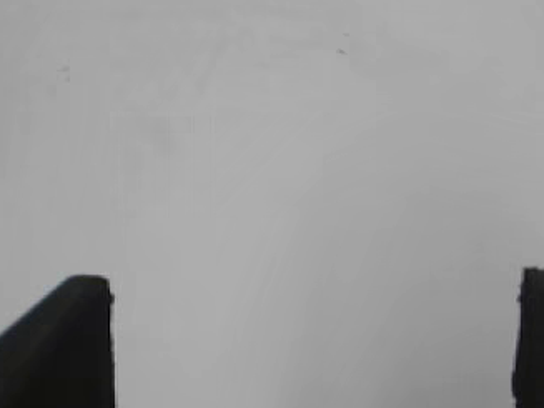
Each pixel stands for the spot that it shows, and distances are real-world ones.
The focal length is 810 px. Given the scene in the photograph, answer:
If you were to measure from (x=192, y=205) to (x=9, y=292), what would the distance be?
0.310 feet

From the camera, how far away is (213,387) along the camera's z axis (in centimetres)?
36.7

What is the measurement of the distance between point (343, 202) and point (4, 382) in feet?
1.10

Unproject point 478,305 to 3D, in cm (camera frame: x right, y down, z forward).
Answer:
(9.7, 4.8, 38.3)

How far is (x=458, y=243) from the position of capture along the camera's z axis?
1.320ft

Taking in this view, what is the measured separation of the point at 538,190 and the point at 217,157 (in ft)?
0.56

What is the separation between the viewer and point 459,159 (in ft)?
1.42

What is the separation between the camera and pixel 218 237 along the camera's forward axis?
40.9 cm

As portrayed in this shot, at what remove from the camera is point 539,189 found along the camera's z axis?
0.42 meters

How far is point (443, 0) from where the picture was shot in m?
0.50

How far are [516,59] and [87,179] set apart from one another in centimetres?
25.3

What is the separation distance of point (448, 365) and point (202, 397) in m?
0.11

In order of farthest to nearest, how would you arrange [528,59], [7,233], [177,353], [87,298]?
[528,59] > [7,233] > [177,353] > [87,298]

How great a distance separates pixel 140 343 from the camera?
1.243 ft

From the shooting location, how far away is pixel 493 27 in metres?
0.48

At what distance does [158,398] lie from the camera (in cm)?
36.5

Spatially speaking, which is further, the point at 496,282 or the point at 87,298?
the point at 496,282

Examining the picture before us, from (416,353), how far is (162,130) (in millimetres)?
182

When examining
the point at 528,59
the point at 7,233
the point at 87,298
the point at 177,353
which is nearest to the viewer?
the point at 87,298

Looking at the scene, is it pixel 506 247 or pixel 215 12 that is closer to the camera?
pixel 506 247

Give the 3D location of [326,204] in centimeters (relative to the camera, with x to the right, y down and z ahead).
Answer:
(2.8, 0.0, 41.8)

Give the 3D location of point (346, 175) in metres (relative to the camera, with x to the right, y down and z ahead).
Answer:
(0.039, -0.015, 0.427)

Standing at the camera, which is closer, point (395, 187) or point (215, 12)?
point (395, 187)
